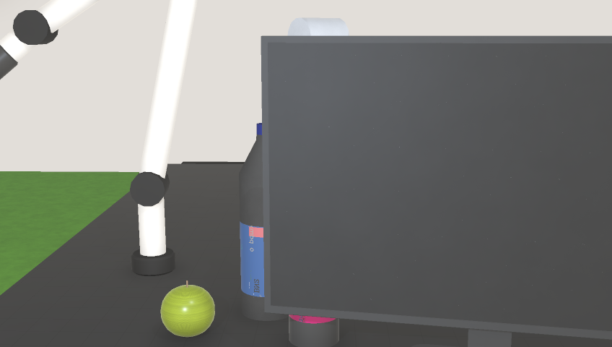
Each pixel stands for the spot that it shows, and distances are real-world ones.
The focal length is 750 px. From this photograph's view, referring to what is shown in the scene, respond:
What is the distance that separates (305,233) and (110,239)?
31.16 inches

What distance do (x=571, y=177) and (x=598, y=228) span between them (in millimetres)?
71

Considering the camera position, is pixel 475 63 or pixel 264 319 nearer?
pixel 475 63

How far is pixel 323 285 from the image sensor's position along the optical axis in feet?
3.296

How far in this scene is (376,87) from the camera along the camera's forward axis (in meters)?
0.940

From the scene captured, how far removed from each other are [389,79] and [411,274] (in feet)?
0.834

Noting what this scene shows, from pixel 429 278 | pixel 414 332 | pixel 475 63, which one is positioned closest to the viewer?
pixel 475 63

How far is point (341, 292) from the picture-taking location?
100.1 cm

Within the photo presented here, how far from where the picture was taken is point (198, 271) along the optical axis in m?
1.438

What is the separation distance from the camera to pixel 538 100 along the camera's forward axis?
2.962 ft

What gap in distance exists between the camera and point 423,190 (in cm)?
95.2

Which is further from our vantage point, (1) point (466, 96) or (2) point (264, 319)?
(2) point (264, 319)

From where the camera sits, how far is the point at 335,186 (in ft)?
3.201

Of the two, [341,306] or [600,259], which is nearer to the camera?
[600,259]

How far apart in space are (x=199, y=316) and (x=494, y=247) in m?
0.442

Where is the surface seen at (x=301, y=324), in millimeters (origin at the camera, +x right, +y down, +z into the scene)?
(-7, 219, 1087)

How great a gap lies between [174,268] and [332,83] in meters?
0.640

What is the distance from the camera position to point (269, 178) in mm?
992

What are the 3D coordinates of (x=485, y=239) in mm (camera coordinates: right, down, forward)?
(228, 84, 948)

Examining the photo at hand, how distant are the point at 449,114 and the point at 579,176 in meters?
0.174

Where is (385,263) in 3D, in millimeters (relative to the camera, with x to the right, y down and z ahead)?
(105, 118, 981)

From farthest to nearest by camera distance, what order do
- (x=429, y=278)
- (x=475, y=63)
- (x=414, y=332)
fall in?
(x=414, y=332) → (x=429, y=278) → (x=475, y=63)

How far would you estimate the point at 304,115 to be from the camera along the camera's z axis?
0.966 metres
